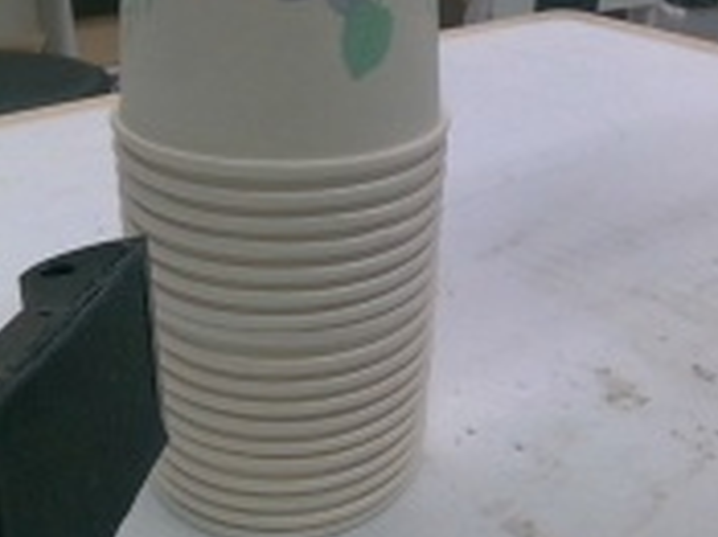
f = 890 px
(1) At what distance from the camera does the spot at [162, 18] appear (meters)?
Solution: 0.164m, roughly.
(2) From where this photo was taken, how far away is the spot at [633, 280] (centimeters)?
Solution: The spot at [633, 280] sits about 32.7cm away.
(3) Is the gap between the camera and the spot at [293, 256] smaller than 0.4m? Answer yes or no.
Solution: Yes
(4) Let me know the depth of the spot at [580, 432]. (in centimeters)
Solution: Estimated at 24.8cm.
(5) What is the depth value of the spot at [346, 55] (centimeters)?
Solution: The camera is 16.2cm from the spot at [346, 55].
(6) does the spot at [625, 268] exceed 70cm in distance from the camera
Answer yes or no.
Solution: No
